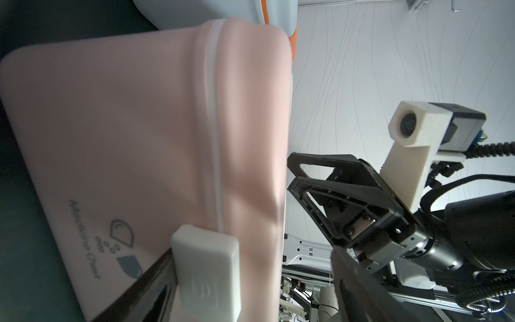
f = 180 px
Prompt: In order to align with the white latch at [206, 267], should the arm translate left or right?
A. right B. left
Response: B.

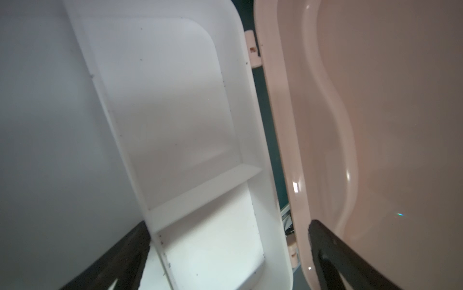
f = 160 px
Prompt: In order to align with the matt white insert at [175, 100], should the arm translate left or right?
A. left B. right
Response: A.

